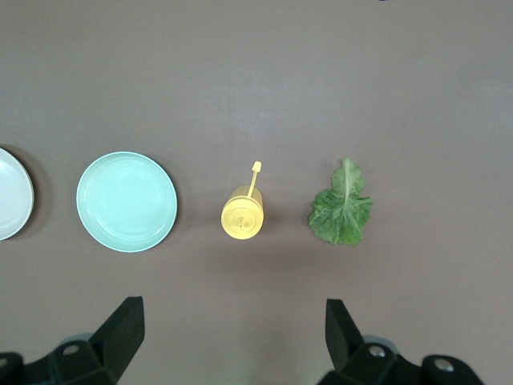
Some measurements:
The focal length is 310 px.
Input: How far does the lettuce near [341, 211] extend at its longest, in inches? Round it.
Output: It comes to about 6 in.
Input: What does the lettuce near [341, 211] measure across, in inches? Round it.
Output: roughly 4 in
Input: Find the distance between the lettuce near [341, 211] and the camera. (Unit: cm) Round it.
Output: 60 cm or so.
